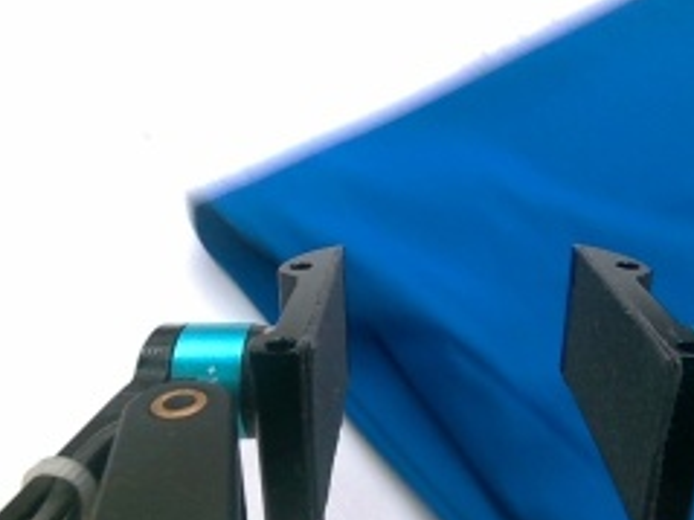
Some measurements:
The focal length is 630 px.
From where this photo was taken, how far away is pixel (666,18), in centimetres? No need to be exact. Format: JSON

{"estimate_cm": 27}

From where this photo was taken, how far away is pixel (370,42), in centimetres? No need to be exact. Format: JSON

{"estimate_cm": 26}

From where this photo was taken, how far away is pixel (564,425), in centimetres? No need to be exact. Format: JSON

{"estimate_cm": 16}

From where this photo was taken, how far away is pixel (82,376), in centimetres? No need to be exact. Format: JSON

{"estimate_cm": 17}

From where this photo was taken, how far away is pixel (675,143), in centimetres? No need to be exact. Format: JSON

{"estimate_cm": 22}

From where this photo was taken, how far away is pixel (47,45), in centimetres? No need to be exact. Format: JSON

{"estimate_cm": 25}

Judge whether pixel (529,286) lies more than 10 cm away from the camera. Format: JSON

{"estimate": true}

